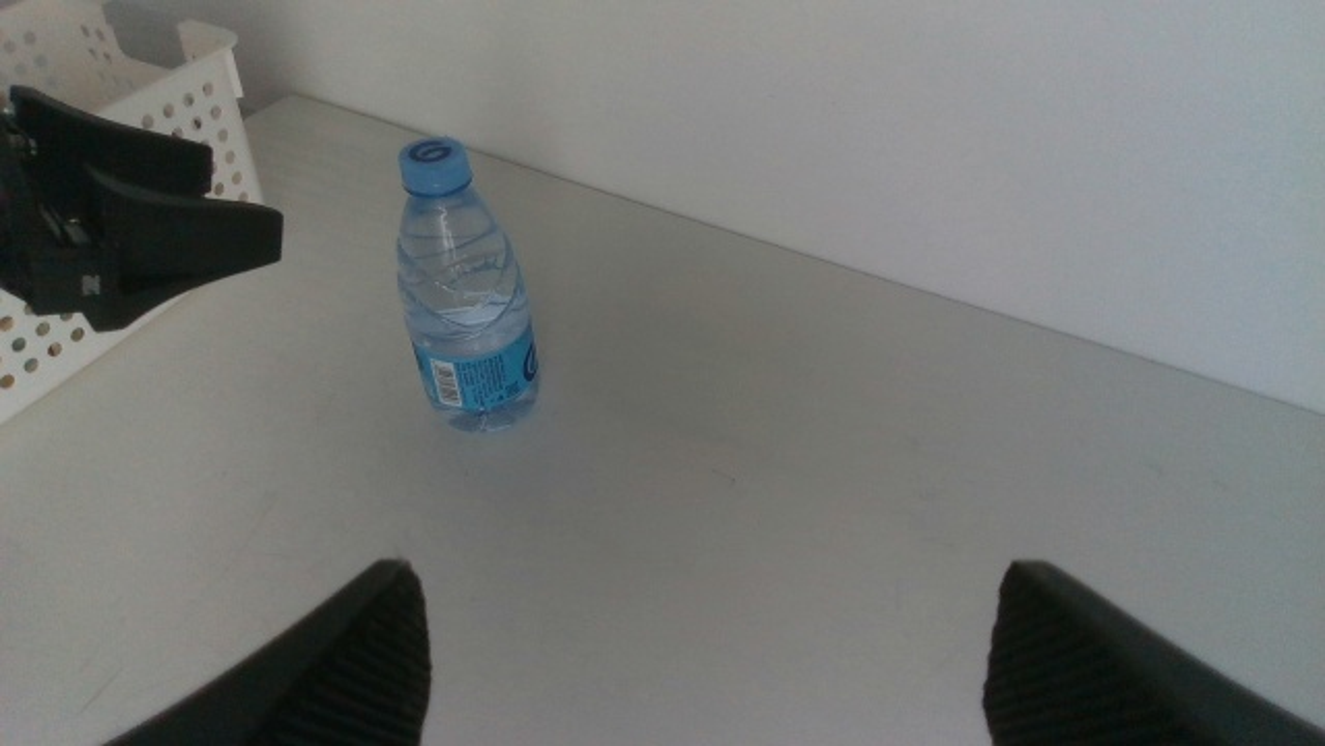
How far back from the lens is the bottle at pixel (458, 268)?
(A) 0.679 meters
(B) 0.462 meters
B
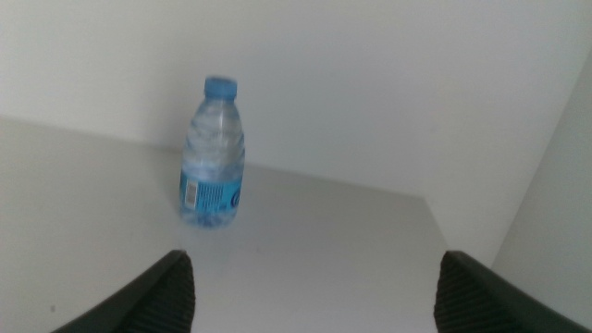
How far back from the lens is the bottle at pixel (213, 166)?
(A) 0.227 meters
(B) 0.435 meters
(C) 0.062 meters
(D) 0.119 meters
B
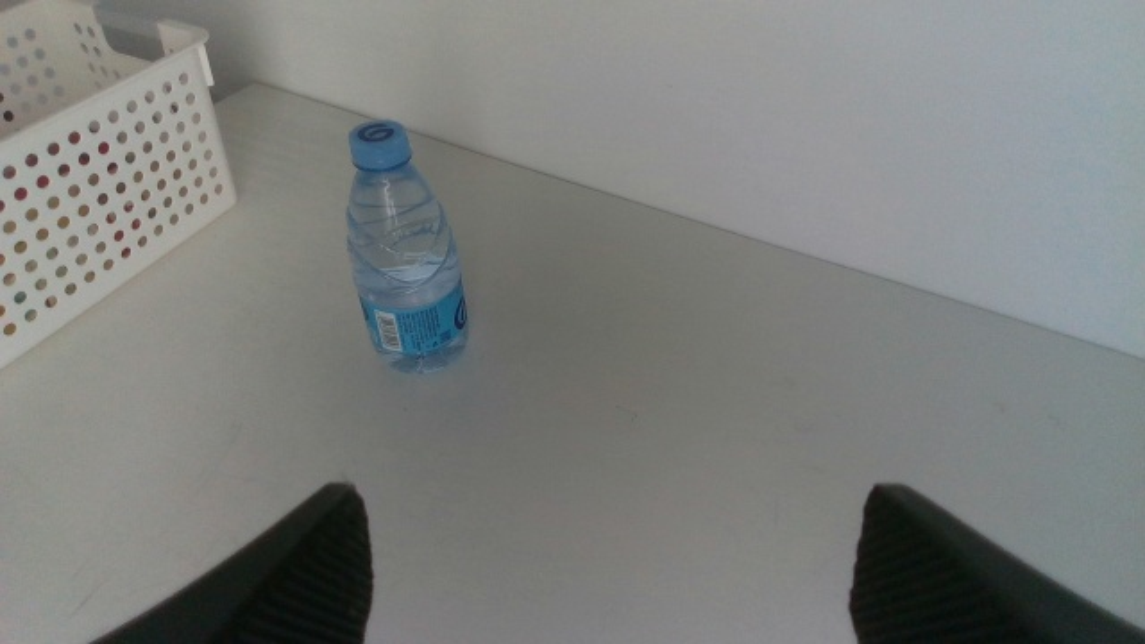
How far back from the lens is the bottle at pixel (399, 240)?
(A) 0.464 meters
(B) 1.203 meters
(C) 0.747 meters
A
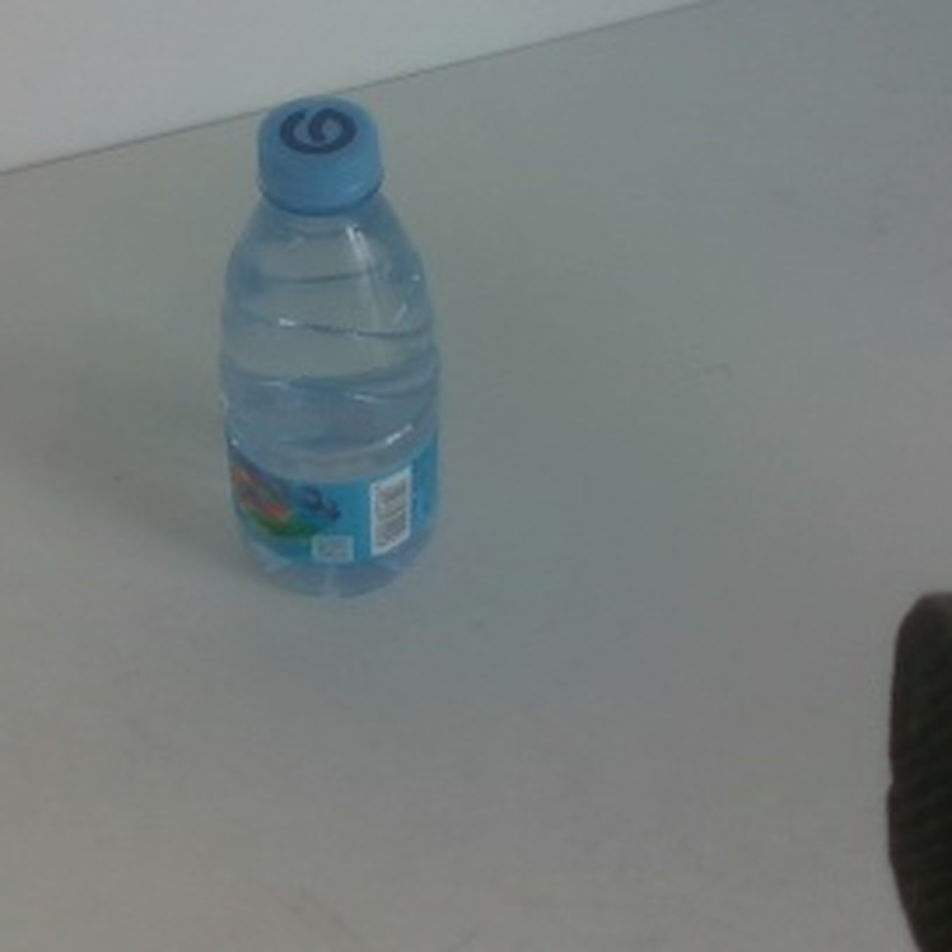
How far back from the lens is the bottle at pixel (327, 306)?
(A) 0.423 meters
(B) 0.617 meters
A
